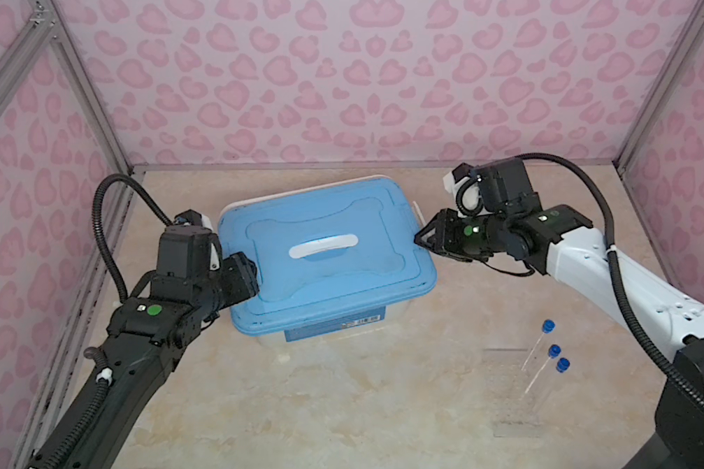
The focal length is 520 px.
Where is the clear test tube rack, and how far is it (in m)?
(528, 418), 0.858 m
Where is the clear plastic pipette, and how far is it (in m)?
(324, 365), 0.923 m
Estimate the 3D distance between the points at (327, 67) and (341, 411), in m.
0.660
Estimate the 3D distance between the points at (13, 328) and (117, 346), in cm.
48.8
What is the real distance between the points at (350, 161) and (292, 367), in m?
0.532
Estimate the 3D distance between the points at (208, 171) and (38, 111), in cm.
37.7
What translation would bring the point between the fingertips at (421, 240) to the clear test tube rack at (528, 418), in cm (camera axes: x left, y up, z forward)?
-17.4, -29.1, -0.8
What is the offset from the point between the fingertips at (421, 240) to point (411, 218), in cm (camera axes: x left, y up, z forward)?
1.0, 3.6, 5.3
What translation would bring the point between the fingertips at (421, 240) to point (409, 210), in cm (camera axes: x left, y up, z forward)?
1.3, 5.0, 5.6
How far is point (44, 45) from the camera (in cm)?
90.8
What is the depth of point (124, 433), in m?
0.493
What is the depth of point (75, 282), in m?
1.087
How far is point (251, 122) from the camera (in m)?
1.172
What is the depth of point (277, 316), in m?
0.795
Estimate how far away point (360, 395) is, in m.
0.891
